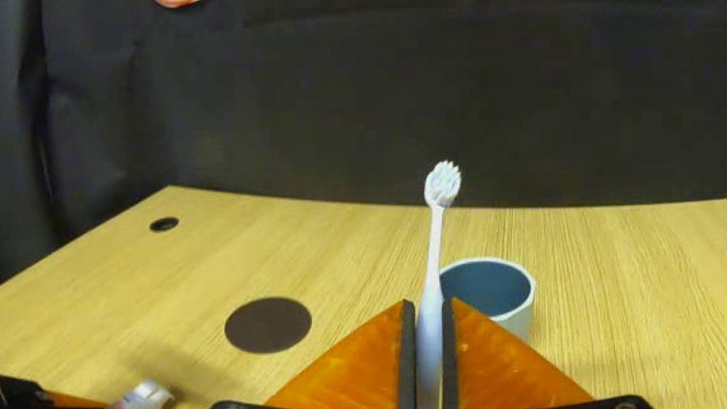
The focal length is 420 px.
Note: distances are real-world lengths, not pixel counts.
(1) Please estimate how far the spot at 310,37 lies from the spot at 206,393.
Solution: ~47.1 centimeters.
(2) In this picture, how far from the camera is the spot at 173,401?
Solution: ~30.6 centimeters.
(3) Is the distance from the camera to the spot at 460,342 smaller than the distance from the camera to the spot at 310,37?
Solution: Yes.
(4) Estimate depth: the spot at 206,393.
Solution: ~32.0 centimeters.
